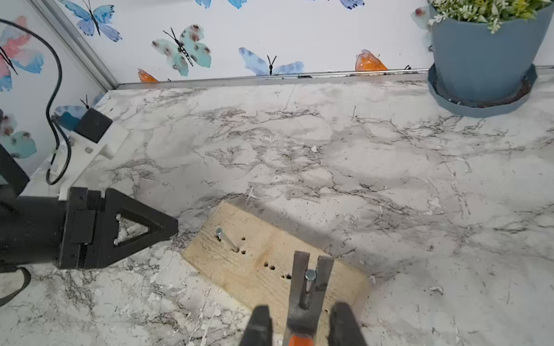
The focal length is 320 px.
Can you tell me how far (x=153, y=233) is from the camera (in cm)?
33.0

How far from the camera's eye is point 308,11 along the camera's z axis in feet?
1.694

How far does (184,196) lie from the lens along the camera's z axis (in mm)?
494

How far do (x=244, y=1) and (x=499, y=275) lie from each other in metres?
0.524

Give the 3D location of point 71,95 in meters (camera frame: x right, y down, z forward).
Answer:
(-0.495, -0.178, 0.773)

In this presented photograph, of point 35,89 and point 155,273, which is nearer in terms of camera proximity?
point 155,273

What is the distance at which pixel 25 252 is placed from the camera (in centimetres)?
27.5

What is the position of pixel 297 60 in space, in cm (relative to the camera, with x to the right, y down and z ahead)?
(4.2, -20.6, 59.5)

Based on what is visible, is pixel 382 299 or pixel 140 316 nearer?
pixel 382 299

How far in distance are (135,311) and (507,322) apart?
39.7 cm

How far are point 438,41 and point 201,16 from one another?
43.3 centimetres

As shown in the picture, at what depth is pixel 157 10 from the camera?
62.0cm

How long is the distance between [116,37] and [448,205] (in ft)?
2.427

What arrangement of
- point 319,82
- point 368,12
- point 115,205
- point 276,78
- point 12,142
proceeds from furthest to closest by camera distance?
point 12,142, point 276,78, point 319,82, point 368,12, point 115,205

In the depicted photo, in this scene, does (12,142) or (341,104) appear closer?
(341,104)

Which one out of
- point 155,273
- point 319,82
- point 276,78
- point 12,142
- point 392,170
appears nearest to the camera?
point 392,170

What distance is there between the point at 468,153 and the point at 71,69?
849 mm

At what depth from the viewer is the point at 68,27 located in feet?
2.367

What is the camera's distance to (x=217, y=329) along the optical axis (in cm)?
36.3

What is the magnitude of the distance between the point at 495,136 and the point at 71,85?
874 mm

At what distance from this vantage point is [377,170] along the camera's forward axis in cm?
40.7

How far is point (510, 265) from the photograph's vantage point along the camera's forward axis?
299 millimetres

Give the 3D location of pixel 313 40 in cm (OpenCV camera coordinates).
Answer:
(6.8, -22.6, 55.2)
